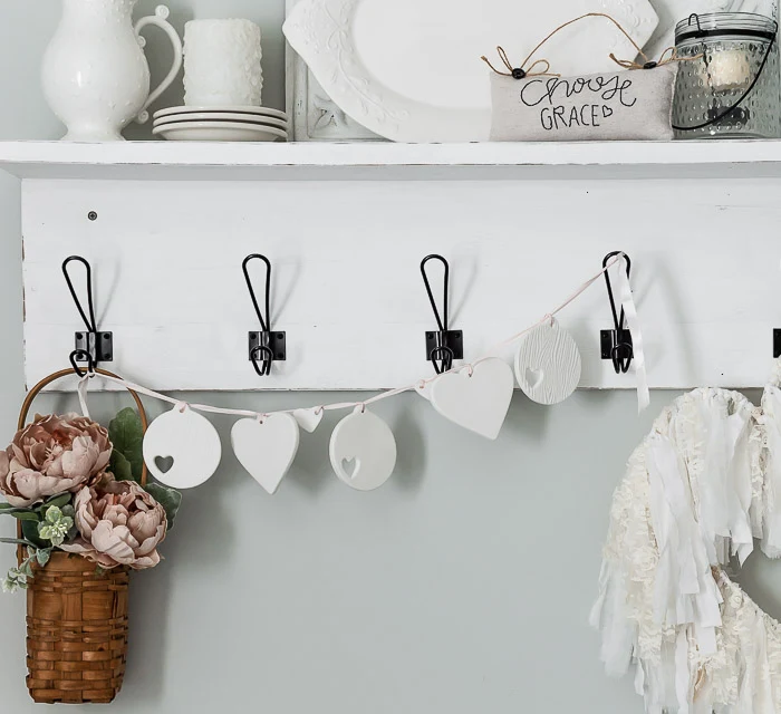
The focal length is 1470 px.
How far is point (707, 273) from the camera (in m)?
1.624
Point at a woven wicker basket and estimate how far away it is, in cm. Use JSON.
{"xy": [76, 617], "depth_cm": 150.0}
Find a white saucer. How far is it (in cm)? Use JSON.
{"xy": [219, 132], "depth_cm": 151.4}
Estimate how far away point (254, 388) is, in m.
1.613
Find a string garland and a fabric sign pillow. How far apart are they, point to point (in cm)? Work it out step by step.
String garland: pixel (422, 383), depth ≈ 156.7 cm
Fabric sign pillow: pixel (585, 107), depth ≈ 150.2 cm
Offset in the image plane ≈ 32.6 cm
Depth offset = 156.7 - 150.2 = 6.5 cm
Distance = sqrt(offset in the image plane^2 + depth offset^2) = sqrt(32.6^2 + 6.5^2) = 33.2 cm
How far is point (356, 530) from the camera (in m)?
1.635
